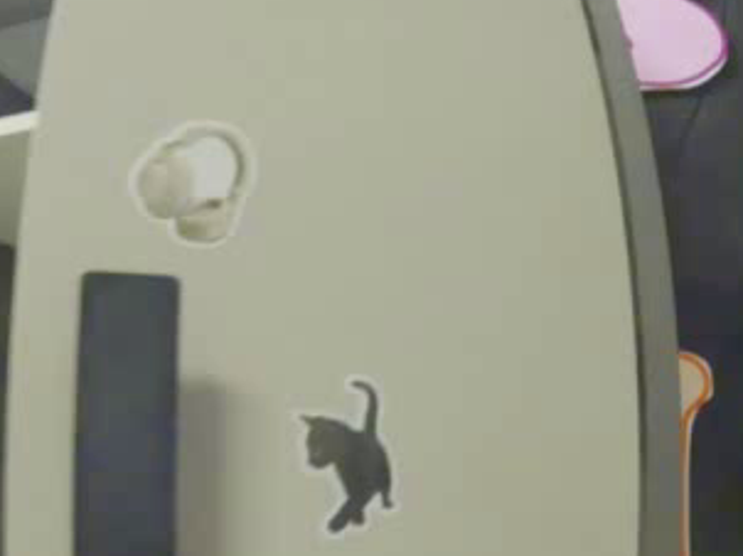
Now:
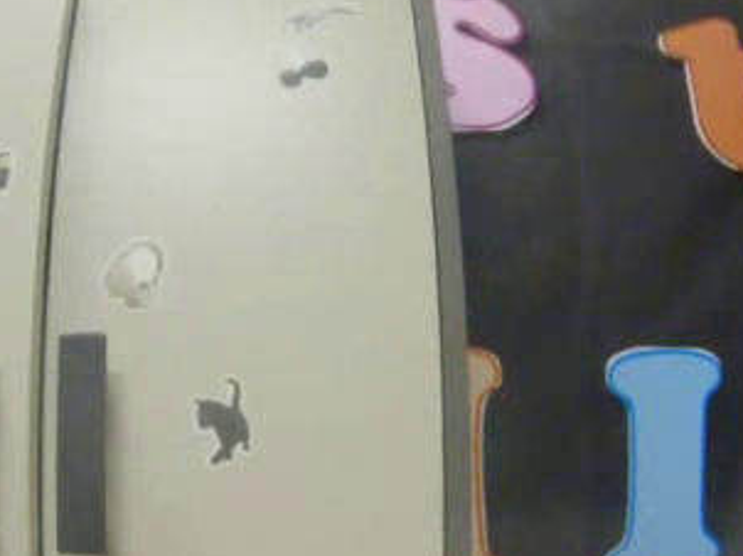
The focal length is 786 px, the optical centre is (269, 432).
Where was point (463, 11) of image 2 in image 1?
out of view
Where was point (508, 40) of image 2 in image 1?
out of view
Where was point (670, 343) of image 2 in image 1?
out of view
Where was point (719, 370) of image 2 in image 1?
out of view
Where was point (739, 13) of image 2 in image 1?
out of view
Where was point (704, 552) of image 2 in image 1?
out of view
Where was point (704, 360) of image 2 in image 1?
out of view
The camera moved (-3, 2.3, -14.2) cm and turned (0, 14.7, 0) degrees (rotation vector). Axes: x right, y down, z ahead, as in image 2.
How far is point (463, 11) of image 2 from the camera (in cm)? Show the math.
Match in image 1: out of view, so can't triangulate
Depth ≈ 86.5 cm
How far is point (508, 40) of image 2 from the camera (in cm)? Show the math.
Match in image 1: out of view, so can't triangulate
Depth ≈ 86.2 cm
